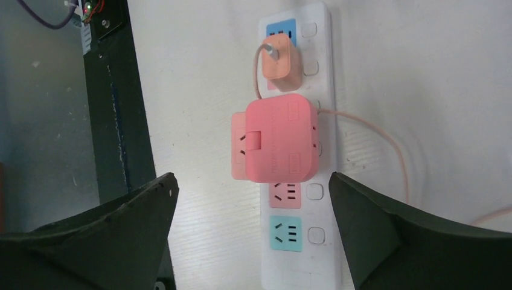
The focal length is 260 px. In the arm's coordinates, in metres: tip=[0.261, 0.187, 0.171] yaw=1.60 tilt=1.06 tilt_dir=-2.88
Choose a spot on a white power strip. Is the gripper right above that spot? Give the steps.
White power strip: pixel (303, 254)
Going straight down, the gripper lands at: (276, 178)
Error right in the picture ≈ -0.001 m
Error up in the picture ≈ -0.071 m
Picture right, in the arm's axes = (cos(yaw), sin(yaw)) = (cos(1.60), sin(1.60)) = (-0.029, 1.000)
Picture up, in the arm's axes = (-sin(yaw), cos(yaw)) = (-1.000, -0.029)
Move = error right · picture right + error up · picture up = -0.001 · (-0.029, 1.000) + (-0.071) · (-1.000, -0.029) = (0.071, 0.001) m
New position = tip + move = (0.261, 0.187) + (0.071, 0.001) = (0.332, 0.188) m
Distance to move = √(0.071² + 0.001²) = 0.071 m
Lined up (within 0.02 m)? 0.071 ≥ 0.02, so no
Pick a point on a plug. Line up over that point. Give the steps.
Plug: pixel (281, 63)
Going straight down, the gripper lands at: (276, 178)
Error right in the picture ≈ -0.005 m
Error up in the picture ≈ 0.102 m
Picture right, in the arm's axes = (cos(yaw), sin(yaw)) = (cos(1.60), sin(1.60)) = (-0.029, 1.000)
Picture up, in the arm's axes = (-sin(yaw), cos(yaw)) = (-1.000, -0.029)
Move = error right · picture right + error up · picture up = -0.005 · (-0.029, 1.000) + 0.102 · (-1.000, -0.029) = (-0.102, -0.008) m
New position = tip + move = (0.261, 0.187) + (-0.102, -0.008) = (0.159, 0.179) m
Distance to move = √((-0.102)² + (-0.008)²) = 0.102 m
Lined up already (within 0.02 m)? 0.102 ≥ 0.02, so no
